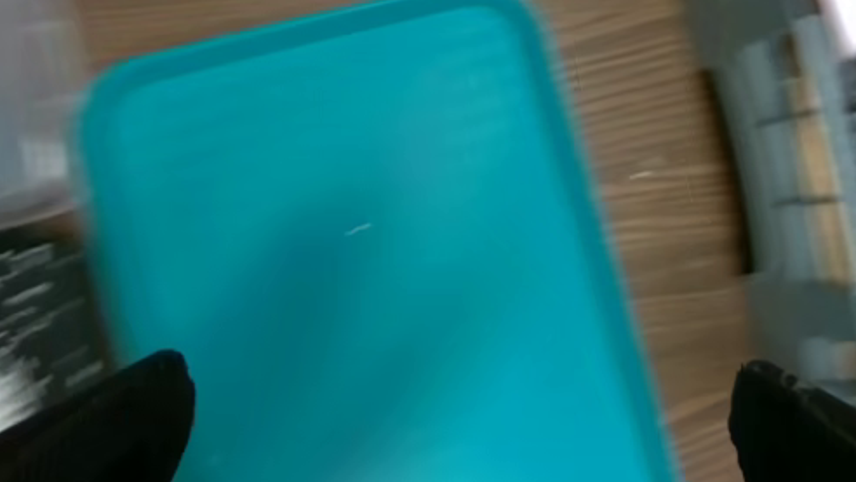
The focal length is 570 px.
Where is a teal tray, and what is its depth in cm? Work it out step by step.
Location: (348, 225)
Edge pixels: (117, 339), (602, 229)
Size in pixels = sqrt((602 - 117)^2 + (339 - 229)^2) = 497 px
Real size ≈ 31.6 cm
Depth = focal length * real size / size in pixels = 570 * 31.6 / 497 = 36.2 cm
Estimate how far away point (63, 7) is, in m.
0.351
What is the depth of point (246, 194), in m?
0.361
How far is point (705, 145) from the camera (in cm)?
41.4
